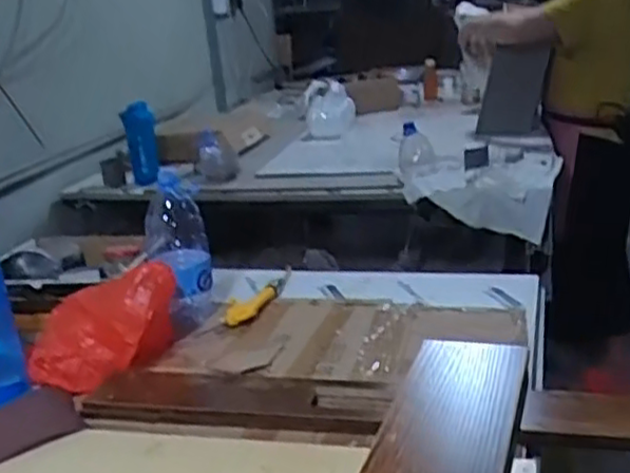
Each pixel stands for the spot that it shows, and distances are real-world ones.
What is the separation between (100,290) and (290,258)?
3.821ft

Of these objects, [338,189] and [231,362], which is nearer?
[231,362]

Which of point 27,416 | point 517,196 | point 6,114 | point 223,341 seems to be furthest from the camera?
point 6,114

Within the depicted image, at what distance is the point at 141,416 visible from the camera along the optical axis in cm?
94.5

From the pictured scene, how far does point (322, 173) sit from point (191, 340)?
0.957 meters

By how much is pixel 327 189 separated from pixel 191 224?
77.7 cm

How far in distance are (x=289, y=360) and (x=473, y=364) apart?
547mm

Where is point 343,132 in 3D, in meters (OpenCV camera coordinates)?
(0.092, -0.336, 2.361)

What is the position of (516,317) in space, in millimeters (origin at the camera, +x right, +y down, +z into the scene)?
(318, 127, 1144)

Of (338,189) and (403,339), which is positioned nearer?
(403,339)

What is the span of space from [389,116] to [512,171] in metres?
0.908

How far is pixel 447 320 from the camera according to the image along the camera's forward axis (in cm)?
115.3

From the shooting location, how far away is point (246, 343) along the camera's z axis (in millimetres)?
1140

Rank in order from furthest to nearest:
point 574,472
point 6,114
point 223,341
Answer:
point 6,114 > point 574,472 > point 223,341

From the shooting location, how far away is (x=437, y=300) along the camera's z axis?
1.201 metres

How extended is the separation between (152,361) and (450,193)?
879mm

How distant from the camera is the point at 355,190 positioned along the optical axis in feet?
6.273

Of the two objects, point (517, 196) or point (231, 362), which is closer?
point (231, 362)

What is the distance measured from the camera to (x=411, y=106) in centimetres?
283.7

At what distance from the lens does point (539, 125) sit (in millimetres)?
2154

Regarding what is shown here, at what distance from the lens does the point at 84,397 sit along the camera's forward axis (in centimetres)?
98.5

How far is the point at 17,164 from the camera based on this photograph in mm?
2006

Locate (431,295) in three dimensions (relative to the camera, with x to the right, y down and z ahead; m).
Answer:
(0.194, 0.098, 1.216)
